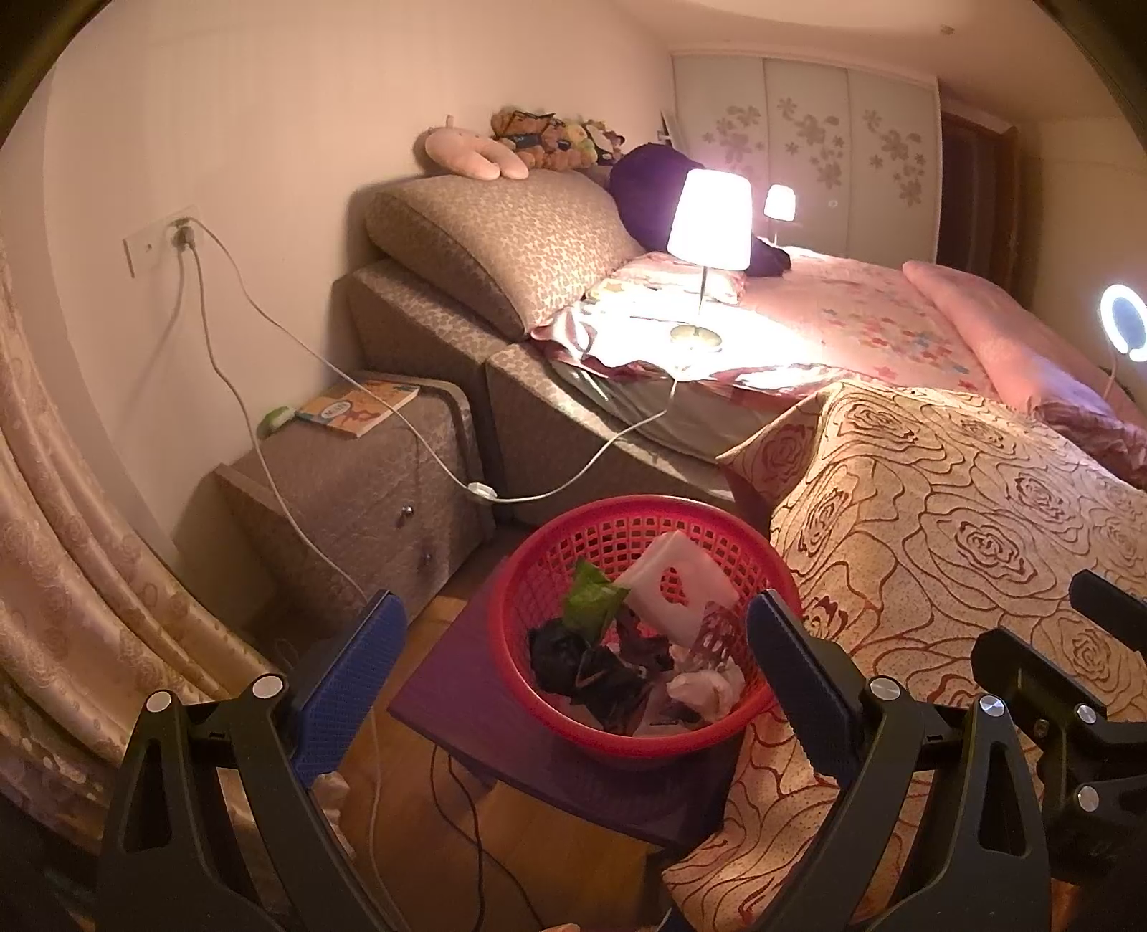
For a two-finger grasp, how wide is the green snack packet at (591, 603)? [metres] 0.039 metres
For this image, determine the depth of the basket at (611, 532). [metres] 0.361 metres
